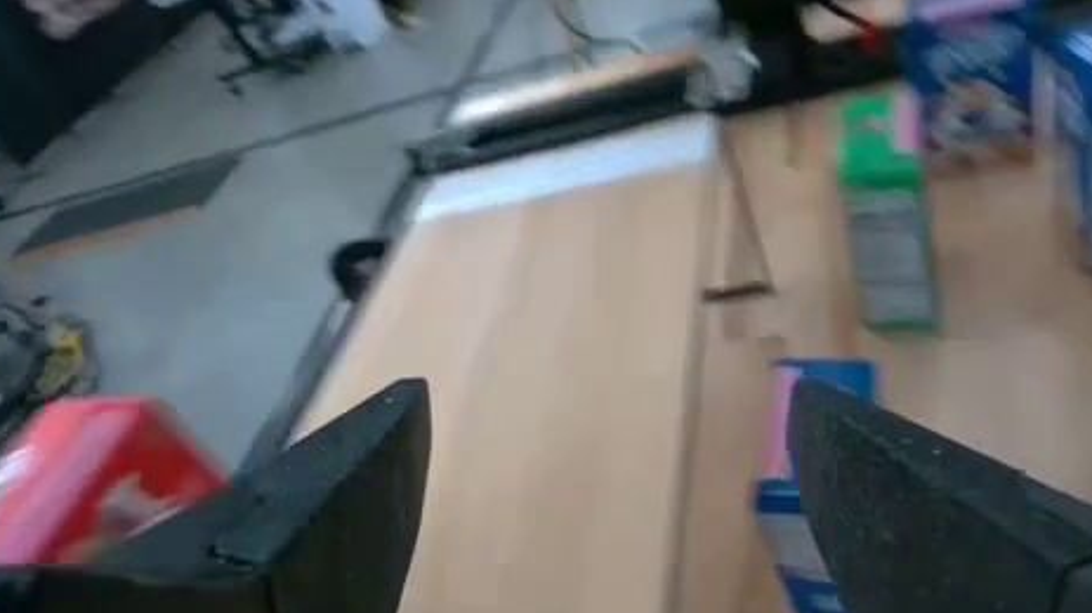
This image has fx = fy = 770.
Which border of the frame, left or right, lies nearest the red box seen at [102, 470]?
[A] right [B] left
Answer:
B
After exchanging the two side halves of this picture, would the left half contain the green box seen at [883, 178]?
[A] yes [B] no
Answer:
A
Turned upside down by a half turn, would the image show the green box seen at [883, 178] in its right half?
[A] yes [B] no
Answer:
B
